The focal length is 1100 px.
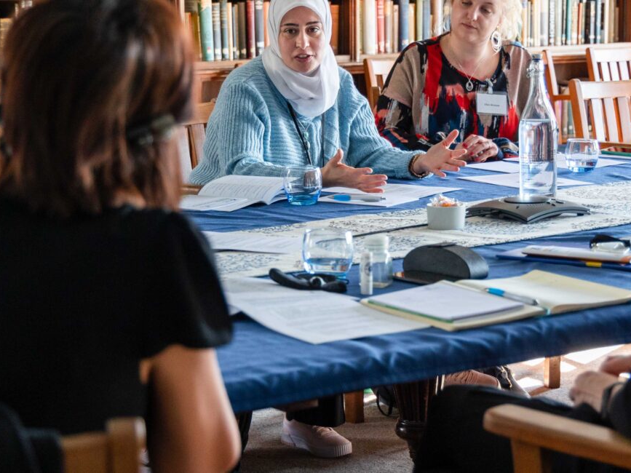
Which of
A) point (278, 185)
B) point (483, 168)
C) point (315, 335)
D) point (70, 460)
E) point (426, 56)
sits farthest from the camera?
point (426, 56)

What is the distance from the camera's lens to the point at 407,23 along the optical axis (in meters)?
5.07

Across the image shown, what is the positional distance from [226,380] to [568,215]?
1159mm

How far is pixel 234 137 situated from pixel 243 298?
1.29 metres

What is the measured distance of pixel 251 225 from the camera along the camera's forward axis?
2132mm

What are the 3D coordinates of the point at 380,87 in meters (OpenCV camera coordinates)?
(0.25, -0.58, 4.26)

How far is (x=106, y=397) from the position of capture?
0.96 metres

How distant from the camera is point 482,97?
3.43 metres

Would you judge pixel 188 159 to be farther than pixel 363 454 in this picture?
Yes

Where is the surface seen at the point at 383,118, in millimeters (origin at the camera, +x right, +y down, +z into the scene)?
(216, -371, 3472)

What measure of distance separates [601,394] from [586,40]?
16.0ft

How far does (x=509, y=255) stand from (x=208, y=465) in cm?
86

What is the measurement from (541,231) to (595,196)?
0.45m

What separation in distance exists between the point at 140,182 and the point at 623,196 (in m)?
1.60

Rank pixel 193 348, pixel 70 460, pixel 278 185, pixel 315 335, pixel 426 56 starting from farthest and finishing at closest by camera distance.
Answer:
pixel 426 56 → pixel 278 185 → pixel 315 335 → pixel 193 348 → pixel 70 460

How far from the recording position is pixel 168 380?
3.28 ft

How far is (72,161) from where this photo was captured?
96 centimetres

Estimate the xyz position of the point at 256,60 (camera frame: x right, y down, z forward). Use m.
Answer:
(-0.16, -0.47, 2.95)

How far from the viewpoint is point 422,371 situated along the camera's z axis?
1271 millimetres

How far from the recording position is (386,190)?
2.55 metres

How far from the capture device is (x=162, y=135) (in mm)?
1005

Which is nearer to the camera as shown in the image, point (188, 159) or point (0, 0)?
point (188, 159)

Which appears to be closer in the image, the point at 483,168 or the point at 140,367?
the point at 140,367
